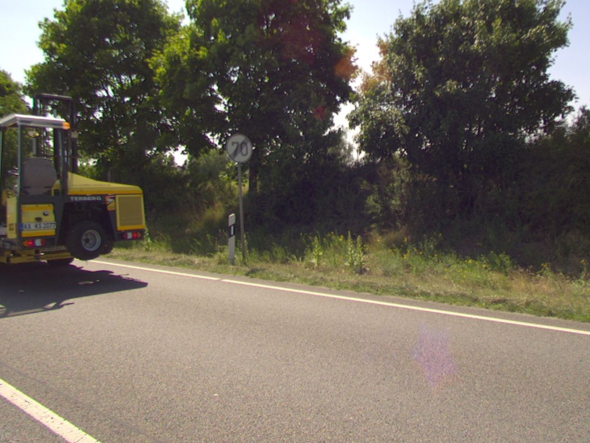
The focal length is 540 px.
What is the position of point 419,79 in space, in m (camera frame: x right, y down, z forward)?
(2.93, -3.23, 12.25)

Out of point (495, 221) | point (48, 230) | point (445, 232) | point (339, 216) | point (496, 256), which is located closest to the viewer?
point (48, 230)

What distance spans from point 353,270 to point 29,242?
5.64 m

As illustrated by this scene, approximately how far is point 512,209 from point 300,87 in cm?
781

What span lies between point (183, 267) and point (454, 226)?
6.21 m

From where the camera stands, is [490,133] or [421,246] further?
[490,133]

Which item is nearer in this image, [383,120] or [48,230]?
[48,230]

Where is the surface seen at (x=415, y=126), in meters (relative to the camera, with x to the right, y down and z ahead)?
(2.94, -2.26, 12.85)

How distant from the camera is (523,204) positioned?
11.5 meters

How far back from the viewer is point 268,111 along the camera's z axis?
1636cm

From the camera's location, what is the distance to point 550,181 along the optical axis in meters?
11.5

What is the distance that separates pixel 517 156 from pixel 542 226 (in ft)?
9.83

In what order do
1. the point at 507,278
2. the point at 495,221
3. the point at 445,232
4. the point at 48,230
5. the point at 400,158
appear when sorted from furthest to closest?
the point at 400,158, the point at 445,232, the point at 495,221, the point at 507,278, the point at 48,230

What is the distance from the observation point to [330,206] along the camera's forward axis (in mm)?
15256

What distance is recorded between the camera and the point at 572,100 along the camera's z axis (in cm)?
1261

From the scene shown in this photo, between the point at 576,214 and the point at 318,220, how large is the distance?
23.0ft

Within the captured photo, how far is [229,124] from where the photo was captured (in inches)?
701

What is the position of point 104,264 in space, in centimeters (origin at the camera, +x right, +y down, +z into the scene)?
(-302, 66, 893)

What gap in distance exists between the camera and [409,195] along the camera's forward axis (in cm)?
1346

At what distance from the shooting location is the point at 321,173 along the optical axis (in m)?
15.9

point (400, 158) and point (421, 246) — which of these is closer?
point (421, 246)

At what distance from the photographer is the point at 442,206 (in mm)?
12938

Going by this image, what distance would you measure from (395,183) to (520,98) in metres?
3.78
